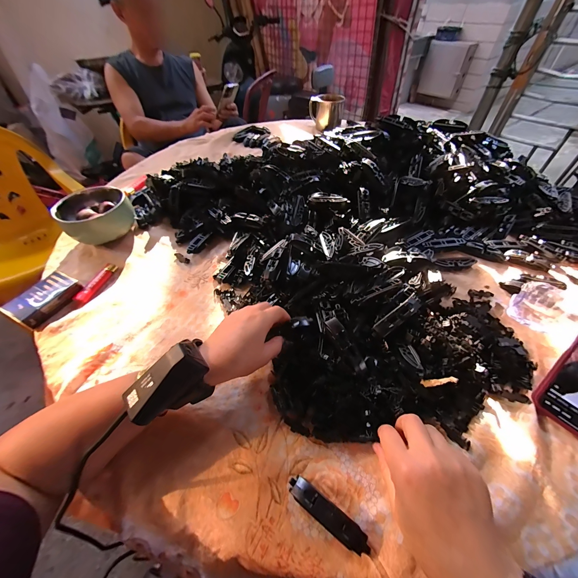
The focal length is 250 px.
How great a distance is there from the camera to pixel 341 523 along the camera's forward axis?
8.75 inches

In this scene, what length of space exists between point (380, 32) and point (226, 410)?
2.645 metres

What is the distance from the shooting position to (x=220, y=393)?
313 millimetres

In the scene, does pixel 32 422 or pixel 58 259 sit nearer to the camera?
pixel 32 422

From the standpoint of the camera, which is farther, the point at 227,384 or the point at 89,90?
the point at 89,90

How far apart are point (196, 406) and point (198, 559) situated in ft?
0.426

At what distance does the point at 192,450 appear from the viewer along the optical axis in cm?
27.5

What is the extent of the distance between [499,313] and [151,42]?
1.722m

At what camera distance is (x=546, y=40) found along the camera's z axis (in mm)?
1389

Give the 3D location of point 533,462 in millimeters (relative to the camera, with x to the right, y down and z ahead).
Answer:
(247, 176, 257)

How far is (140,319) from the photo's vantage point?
1.240 ft

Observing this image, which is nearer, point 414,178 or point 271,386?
point 271,386

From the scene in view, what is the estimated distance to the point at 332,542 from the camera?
0.229 meters

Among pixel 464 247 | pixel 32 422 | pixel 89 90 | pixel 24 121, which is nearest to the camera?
pixel 32 422

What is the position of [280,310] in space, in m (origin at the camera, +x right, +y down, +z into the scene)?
(-0.011, 0.028, 0.321)

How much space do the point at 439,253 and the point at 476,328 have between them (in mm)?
173

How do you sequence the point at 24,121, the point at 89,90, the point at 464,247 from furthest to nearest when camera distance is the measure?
the point at 24,121, the point at 89,90, the point at 464,247

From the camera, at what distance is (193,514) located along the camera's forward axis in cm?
24.2

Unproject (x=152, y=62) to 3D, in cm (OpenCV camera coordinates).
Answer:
(-63.1, -105.0, 117.7)

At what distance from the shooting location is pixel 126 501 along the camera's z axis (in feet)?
0.810

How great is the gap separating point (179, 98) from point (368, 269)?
1.375 m

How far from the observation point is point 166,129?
1.125 meters

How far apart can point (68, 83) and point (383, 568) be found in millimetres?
2053
